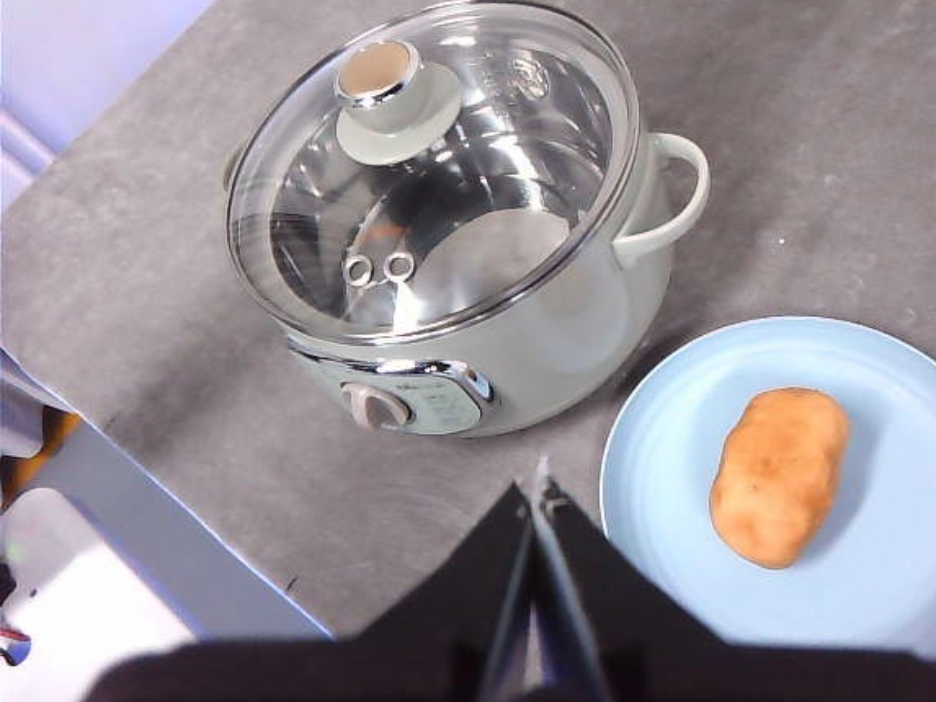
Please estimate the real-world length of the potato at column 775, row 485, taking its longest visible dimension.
0.089 m.

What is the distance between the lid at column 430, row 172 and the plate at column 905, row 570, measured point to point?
0.371 m.

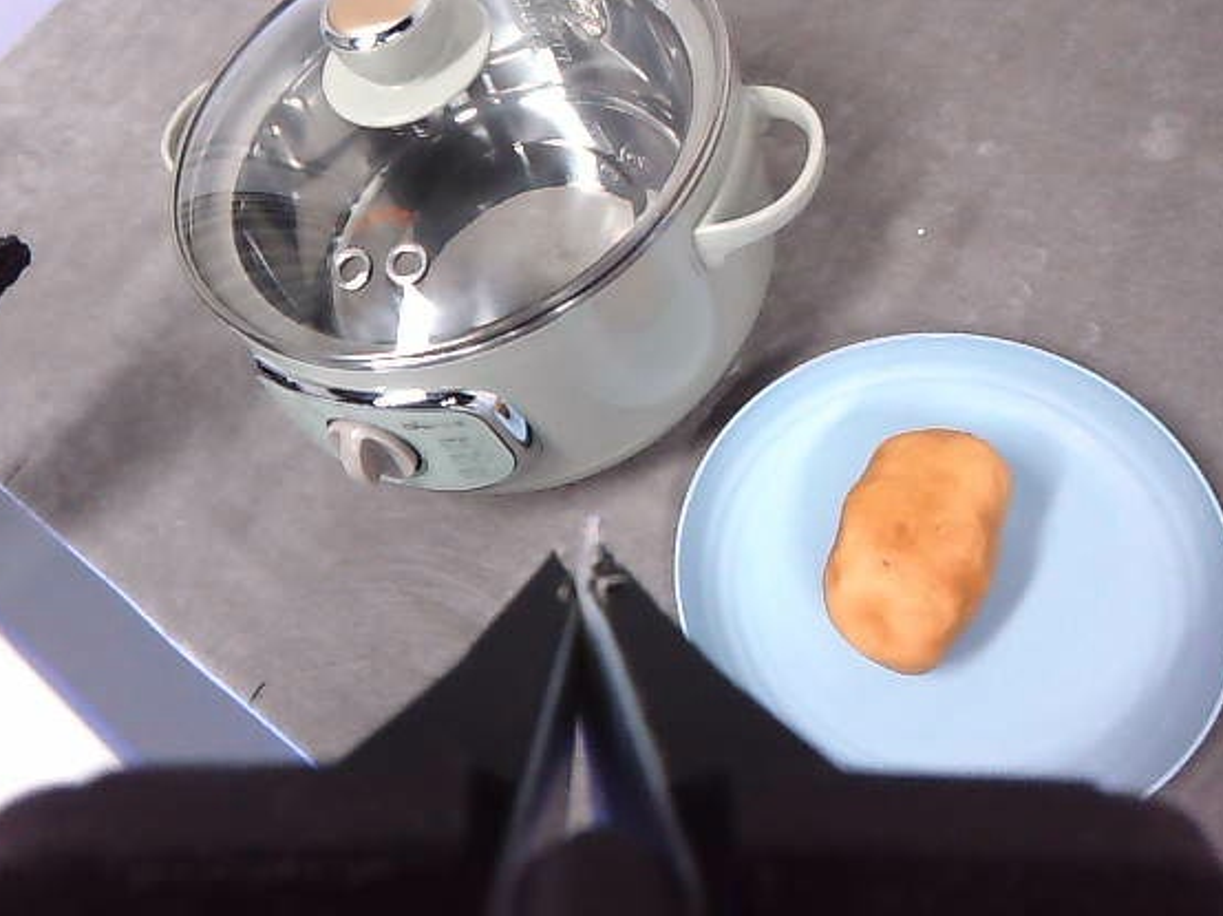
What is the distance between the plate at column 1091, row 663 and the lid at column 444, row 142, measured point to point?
0.370 m.

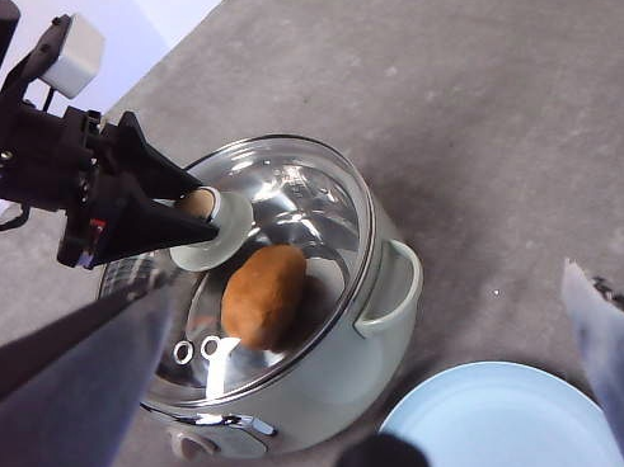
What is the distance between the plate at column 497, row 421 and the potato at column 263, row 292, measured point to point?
0.209 m.

